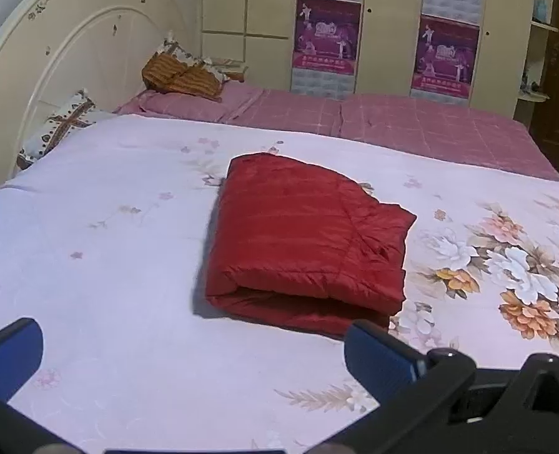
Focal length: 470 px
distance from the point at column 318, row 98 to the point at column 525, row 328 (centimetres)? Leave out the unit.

184

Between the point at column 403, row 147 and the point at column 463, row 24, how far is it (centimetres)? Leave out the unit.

130

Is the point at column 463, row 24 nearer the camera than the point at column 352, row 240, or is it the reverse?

point at column 352, row 240

